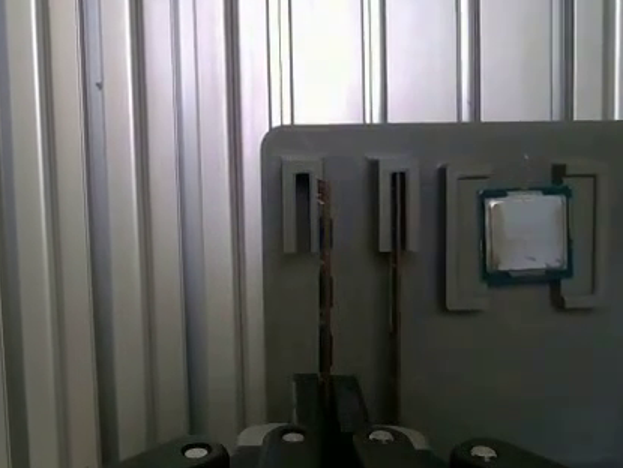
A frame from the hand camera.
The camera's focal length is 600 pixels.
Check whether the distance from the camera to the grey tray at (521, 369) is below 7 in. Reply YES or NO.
NO
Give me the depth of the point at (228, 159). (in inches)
Estimated at 9.7 in.
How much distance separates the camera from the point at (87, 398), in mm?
Somewhere near 255 mm.
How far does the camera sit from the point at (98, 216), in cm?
About 24.7 cm from the camera.
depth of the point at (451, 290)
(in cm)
It's roughly 24.0 cm from the lens.
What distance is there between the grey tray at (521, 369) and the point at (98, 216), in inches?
Roughly 7.5 in in a straight line.
